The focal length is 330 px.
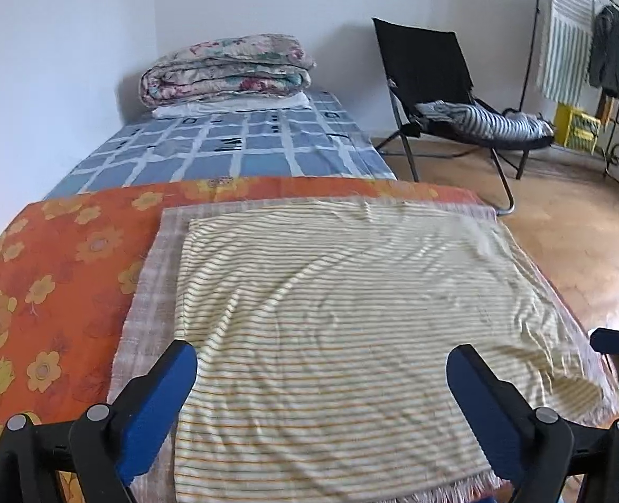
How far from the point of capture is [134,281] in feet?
1.422

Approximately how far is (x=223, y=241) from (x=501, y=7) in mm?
2265

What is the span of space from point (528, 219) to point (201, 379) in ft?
4.899

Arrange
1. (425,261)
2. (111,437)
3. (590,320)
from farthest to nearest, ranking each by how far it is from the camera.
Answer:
(590,320)
(425,261)
(111,437)

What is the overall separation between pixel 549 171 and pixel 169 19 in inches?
103.04

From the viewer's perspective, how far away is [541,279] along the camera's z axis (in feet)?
1.557

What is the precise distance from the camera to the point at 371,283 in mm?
438

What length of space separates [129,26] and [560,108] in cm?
253.7

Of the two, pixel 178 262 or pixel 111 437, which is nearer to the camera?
pixel 111 437

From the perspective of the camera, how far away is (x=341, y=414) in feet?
0.956

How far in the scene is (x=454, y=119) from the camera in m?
1.020

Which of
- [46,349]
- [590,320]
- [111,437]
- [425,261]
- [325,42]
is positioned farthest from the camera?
[325,42]

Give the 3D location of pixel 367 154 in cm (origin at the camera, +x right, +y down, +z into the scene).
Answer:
(16.4, -27.6, 89.3)

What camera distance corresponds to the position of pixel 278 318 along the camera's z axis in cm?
38.2

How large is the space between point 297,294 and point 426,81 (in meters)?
1.516

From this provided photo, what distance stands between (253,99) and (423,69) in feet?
2.968

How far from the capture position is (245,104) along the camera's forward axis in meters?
1.271

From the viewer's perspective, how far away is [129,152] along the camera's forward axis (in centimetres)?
90.4

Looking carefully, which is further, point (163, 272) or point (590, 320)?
point (590, 320)

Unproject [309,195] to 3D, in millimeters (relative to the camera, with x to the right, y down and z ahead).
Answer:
(-1, -113, 647)

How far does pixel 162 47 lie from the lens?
56.87 inches

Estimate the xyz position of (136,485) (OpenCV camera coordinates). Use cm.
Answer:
(-16.4, 21.7, 21.3)

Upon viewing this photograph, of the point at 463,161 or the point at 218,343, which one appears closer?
the point at 218,343
